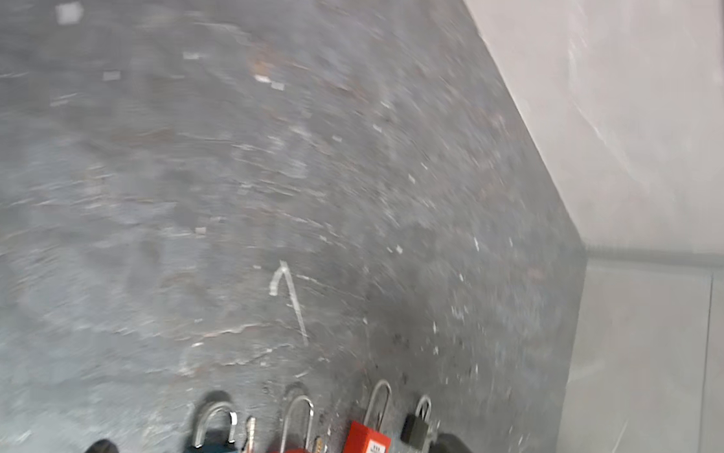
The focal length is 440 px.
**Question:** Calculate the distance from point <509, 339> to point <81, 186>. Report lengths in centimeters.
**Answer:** 60.9 centimeters

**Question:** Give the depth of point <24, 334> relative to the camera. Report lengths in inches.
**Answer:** 7.4 inches

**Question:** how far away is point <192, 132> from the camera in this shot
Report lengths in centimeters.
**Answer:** 25.8 centimeters

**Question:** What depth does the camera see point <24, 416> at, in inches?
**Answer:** 7.5 inches

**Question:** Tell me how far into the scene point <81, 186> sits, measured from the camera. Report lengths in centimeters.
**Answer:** 20.6 centimeters

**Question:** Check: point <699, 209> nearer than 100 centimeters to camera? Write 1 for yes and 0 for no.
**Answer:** 1

